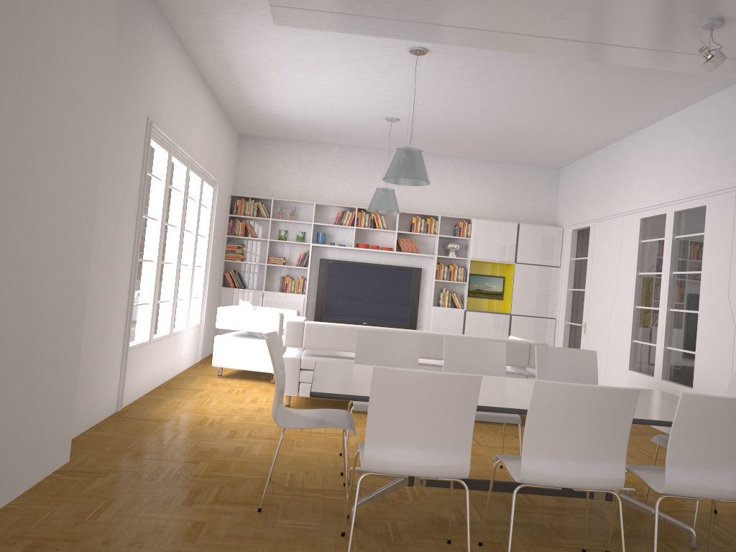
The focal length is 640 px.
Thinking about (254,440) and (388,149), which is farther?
(388,149)

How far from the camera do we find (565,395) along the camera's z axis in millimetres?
2747

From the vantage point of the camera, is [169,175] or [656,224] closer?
[169,175]

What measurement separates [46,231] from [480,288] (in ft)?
26.2

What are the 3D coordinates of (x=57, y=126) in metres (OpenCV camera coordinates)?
(-1.64, -0.72, 3.37)

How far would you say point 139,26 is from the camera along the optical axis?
5056 millimetres

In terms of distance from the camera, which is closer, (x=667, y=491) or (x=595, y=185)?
(x=667, y=491)

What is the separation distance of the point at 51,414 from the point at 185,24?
380 cm

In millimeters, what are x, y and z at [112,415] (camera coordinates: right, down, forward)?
(-2100, 1259, 5237)

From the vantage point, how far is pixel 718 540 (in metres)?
3.64

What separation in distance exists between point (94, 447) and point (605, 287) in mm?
6628

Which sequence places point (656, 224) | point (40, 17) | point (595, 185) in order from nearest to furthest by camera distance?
point (40, 17) < point (656, 224) < point (595, 185)

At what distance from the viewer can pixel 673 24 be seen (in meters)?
4.56

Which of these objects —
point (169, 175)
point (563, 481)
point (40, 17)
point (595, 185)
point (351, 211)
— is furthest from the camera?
point (351, 211)

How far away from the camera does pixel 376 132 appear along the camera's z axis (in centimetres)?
936

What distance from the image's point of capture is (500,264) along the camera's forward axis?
1052 centimetres

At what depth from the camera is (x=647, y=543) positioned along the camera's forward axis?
349 cm

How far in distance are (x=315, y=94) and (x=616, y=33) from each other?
386 centimetres

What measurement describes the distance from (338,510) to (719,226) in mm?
4722

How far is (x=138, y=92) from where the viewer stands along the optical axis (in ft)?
17.0

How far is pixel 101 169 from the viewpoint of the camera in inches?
179

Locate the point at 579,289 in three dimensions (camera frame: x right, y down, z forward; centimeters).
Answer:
(315, 40, 948)

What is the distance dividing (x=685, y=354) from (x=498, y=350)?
2922mm
